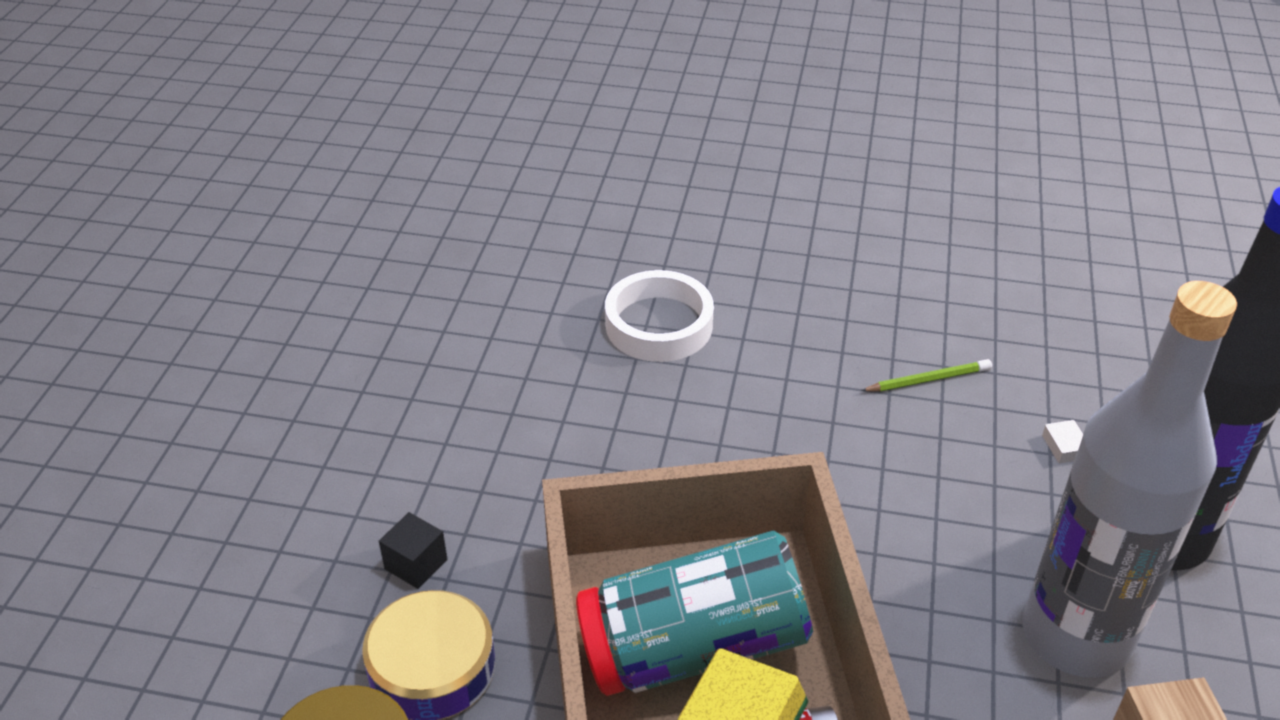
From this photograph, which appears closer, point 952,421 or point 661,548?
point 661,548

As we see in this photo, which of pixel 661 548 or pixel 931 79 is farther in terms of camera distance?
pixel 931 79

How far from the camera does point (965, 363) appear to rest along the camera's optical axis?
110.2 centimetres

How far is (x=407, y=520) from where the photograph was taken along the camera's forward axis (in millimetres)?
933

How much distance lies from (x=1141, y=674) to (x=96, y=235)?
0.980 m

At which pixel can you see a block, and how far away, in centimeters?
(1063, 440), 101.9 centimeters

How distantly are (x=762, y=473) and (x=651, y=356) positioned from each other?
0.217 meters

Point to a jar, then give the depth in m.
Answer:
[693,614], 0.812 m

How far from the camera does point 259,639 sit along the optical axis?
897mm

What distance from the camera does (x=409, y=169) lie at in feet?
4.303

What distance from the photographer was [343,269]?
119.4cm

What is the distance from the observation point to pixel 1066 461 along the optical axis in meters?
1.018

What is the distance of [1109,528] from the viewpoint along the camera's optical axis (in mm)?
781

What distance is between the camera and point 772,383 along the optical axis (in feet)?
3.556

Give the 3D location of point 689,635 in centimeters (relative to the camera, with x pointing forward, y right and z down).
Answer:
(81.2, 3.1, 17.2)

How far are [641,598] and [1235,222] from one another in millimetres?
765

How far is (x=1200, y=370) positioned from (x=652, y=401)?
463 mm

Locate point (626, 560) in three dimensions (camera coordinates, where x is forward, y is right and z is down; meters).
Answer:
(0.944, -0.010, 0.145)

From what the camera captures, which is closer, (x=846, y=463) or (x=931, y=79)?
(x=846, y=463)
